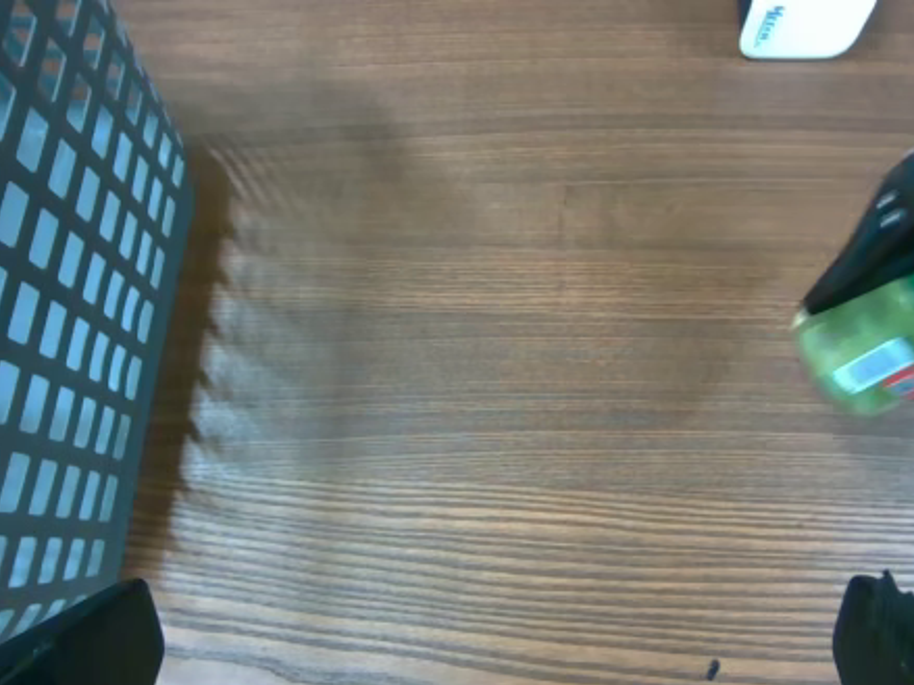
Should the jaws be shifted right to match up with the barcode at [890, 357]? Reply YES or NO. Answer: YES
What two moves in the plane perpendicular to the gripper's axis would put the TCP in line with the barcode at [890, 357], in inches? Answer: You'd move 7.1 inches to the right and 2.3 inches down.
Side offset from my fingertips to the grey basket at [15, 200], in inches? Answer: Something like 8.1 inches to the left.
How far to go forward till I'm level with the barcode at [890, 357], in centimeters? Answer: Roughly 21.5 centimeters ahead of the tips.
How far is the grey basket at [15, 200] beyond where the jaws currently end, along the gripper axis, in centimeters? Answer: 21.6 centimeters more.
